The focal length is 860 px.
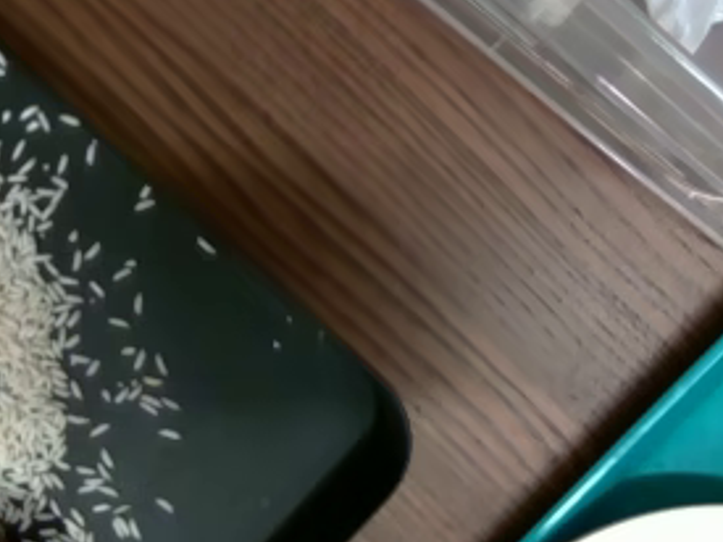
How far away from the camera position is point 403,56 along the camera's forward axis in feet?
0.91

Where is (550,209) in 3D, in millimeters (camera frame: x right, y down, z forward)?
(62, -20, 279)

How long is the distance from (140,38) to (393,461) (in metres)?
0.16

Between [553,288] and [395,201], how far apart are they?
0.06 meters

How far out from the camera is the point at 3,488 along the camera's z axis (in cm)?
28.7

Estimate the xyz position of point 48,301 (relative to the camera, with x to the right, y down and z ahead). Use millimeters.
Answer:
(-101, 10, 281)

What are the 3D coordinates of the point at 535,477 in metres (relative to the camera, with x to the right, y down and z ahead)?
(0.059, 0.070, 0.287)

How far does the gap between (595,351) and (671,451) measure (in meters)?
0.04

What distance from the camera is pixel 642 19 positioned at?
6.69 inches

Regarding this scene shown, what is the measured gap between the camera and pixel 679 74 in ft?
0.56

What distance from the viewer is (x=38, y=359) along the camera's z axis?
28.3 cm

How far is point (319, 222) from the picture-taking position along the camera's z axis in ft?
0.92

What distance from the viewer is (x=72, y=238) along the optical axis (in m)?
0.28

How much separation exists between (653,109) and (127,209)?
0.17 meters

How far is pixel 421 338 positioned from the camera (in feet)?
0.93

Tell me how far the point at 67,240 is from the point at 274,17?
98 mm

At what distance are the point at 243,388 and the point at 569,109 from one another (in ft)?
0.46

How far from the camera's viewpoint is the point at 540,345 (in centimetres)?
28.3
